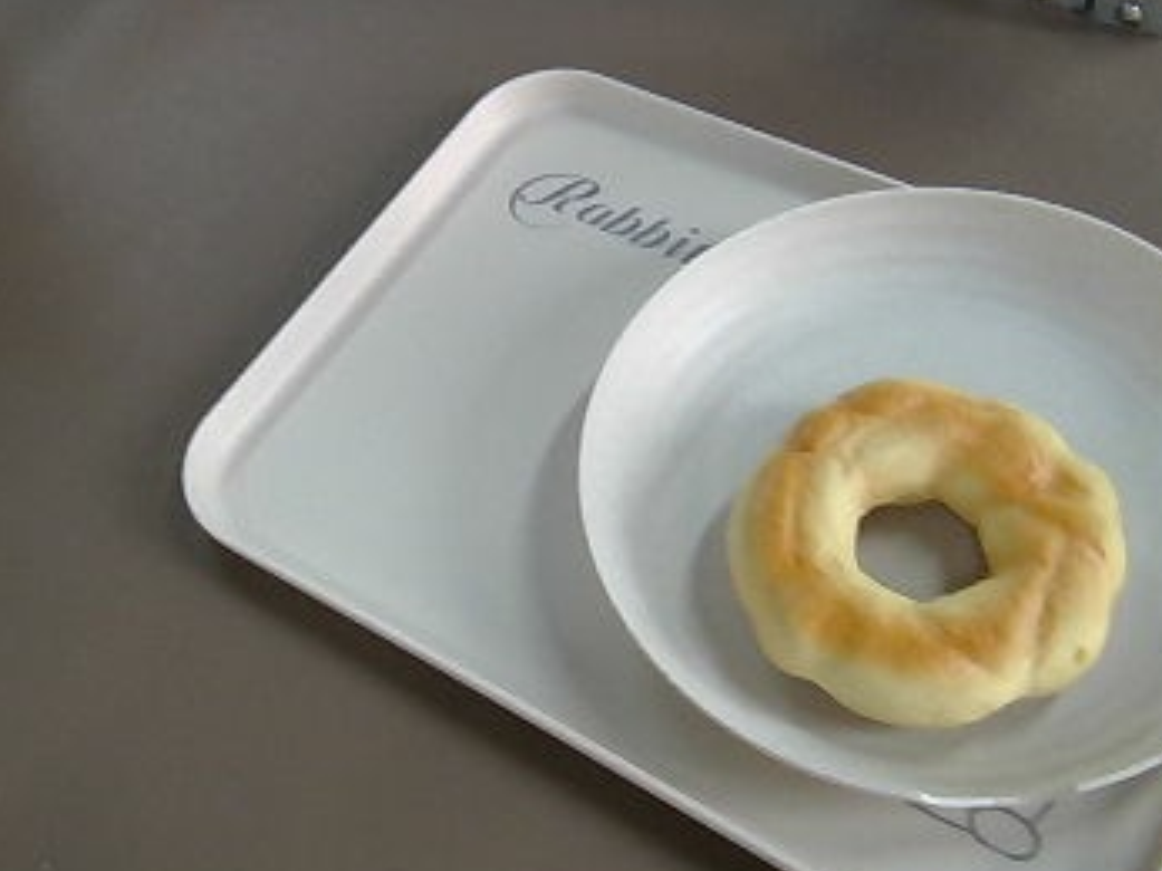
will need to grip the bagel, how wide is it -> 0.100 m
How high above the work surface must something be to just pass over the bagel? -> 0.034 m
